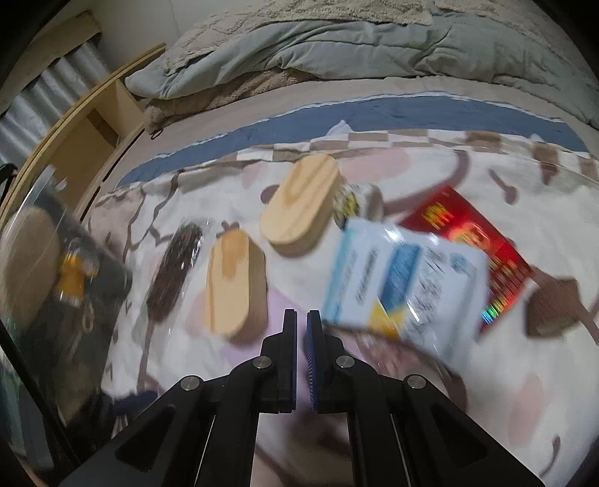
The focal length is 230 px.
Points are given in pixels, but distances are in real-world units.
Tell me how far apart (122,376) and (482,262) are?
13.82 inches

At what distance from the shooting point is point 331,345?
92mm

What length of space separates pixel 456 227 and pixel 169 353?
0.814 ft

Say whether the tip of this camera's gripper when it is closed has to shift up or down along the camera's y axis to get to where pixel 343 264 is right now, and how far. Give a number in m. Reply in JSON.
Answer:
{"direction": "up", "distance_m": 0.032}

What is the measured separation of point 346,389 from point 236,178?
22.2 centimetres

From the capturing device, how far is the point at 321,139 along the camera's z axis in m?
0.209

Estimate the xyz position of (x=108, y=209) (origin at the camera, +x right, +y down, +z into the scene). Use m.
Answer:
(-0.390, -0.098, 0.339)

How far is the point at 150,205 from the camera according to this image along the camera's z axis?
0.953ft

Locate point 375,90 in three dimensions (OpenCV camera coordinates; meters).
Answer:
(0.117, -0.264, 0.280)

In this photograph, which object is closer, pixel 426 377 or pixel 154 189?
pixel 426 377

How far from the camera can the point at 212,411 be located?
0.199 ft

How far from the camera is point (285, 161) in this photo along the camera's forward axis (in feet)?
0.691

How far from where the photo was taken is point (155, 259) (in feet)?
0.807

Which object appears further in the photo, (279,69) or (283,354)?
(279,69)

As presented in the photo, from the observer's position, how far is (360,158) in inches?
7.21

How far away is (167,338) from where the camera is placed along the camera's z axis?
0.601 ft

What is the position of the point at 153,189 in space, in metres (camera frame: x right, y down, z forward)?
(-0.217, -0.100, 0.278)

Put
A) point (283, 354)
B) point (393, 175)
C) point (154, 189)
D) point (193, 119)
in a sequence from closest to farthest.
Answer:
point (283, 354) → point (393, 175) → point (154, 189) → point (193, 119)

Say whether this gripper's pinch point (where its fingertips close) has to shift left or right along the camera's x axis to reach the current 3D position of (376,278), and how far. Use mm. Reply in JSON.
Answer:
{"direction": "right", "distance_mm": 40}

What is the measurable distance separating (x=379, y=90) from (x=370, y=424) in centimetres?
39.6

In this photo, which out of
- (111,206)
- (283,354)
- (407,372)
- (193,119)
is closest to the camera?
(283,354)

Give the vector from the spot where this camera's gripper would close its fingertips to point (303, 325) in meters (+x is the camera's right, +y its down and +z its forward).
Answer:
(0.000, 0.009, 0.020)

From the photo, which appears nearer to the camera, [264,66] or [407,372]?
[407,372]

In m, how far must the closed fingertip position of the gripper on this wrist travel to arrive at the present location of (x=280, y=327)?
0.032

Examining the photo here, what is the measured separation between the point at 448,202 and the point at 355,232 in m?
0.068

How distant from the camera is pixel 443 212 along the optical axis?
0.412 feet

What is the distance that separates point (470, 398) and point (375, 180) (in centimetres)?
17.2
